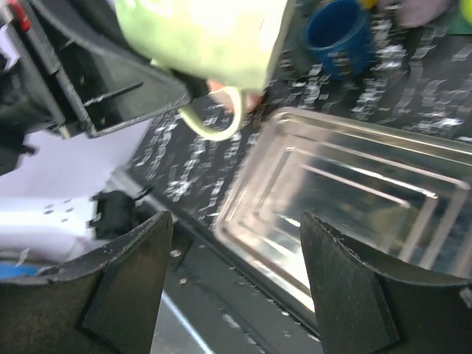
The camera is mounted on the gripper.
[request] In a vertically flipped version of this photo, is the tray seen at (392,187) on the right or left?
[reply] right
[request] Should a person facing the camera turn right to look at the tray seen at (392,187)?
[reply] no
